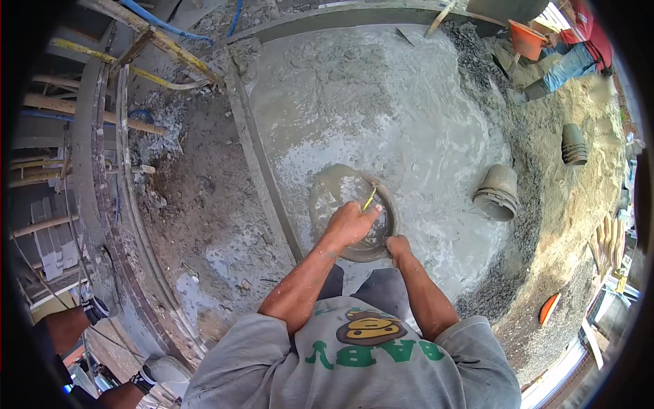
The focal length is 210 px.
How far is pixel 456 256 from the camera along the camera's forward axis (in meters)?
1.051

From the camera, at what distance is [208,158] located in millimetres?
1199

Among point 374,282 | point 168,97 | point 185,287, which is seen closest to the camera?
point 374,282

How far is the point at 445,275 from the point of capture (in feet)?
3.486

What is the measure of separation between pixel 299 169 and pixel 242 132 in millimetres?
324

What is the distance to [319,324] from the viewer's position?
296 mm

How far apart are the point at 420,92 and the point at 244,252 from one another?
1419mm

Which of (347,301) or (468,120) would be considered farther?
(468,120)

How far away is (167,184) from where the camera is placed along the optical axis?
117.8cm

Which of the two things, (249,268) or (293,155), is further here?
(249,268)

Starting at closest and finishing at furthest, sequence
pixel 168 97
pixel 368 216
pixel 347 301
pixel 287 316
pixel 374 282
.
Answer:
pixel 287 316, pixel 368 216, pixel 347 301, pixel 374 282, pixel 168 97

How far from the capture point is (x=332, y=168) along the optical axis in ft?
2.237

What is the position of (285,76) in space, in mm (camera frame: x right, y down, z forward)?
(-232, -666, 936)

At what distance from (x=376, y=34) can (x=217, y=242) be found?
162.6cm

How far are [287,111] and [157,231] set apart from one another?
136.4 cm

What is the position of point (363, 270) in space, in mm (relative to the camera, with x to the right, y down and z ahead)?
(180, 354, 1070)

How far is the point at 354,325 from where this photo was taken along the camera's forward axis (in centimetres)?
29.2

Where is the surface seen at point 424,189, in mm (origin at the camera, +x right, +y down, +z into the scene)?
(503, -78, 1034)

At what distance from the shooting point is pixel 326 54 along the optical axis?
2.994 ft

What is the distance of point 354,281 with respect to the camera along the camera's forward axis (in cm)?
105.3

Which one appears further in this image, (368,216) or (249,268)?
(249,268)

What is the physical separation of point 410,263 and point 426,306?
113 mm

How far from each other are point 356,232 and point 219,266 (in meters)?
1.280
